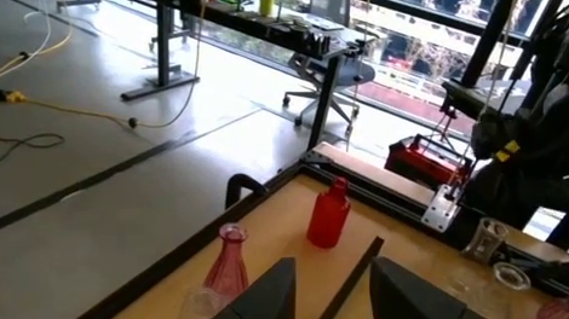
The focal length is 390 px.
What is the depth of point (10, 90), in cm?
255.8
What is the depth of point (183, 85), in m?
3.174
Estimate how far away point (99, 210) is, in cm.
184.4
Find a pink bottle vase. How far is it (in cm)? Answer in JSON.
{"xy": [562, 314], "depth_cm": 60.8}
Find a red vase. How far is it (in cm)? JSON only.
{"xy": [333, 206], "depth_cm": 66.1}
